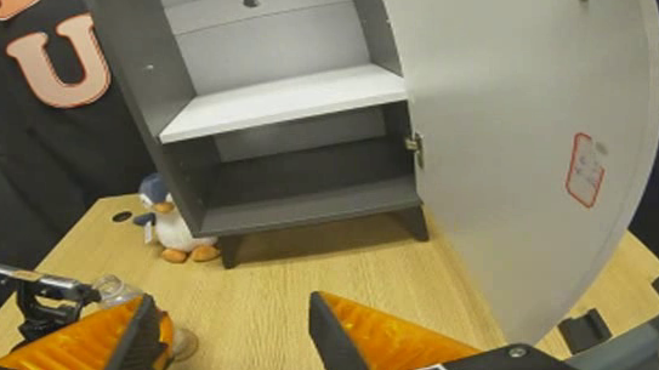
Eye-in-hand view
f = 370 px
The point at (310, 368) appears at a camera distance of 43.2 centimeters.
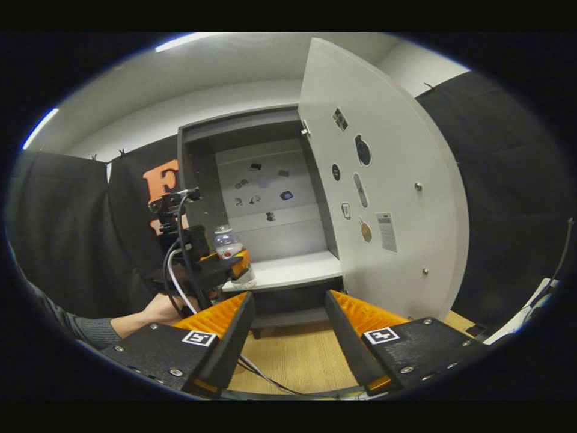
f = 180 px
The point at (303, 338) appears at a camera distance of 49.8 centimeters.
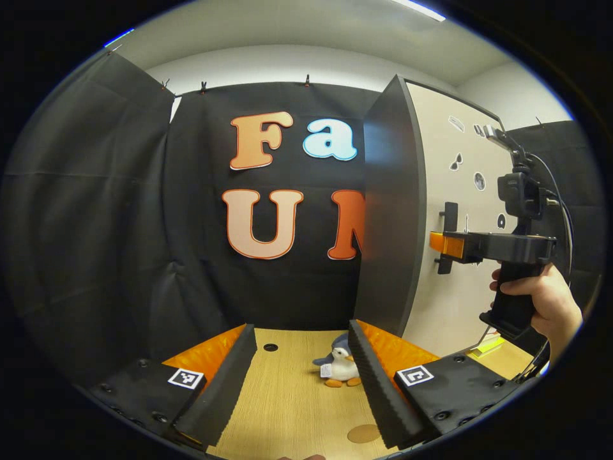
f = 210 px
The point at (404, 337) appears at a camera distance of 35.4 centimeters.
